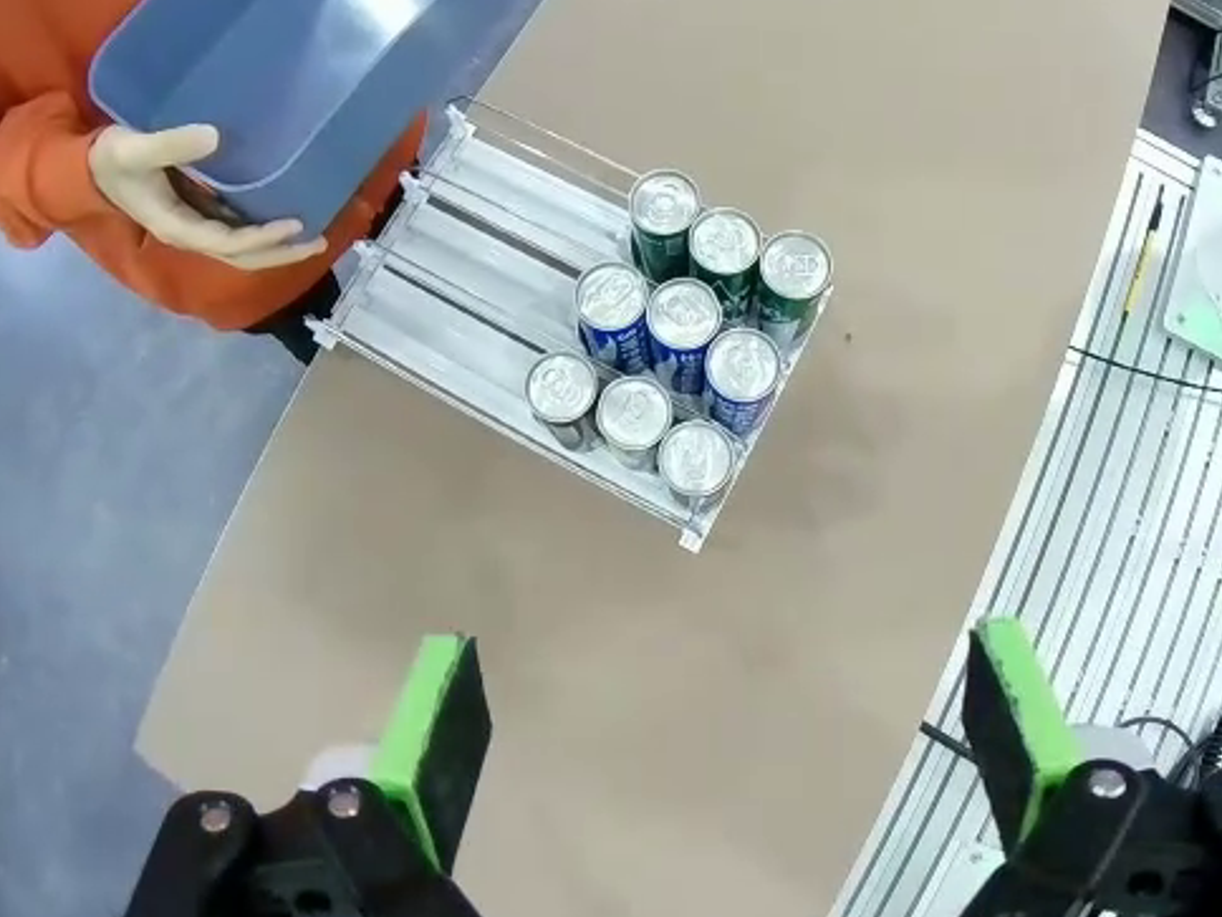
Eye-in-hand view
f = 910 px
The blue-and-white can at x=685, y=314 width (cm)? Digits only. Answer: 4.3
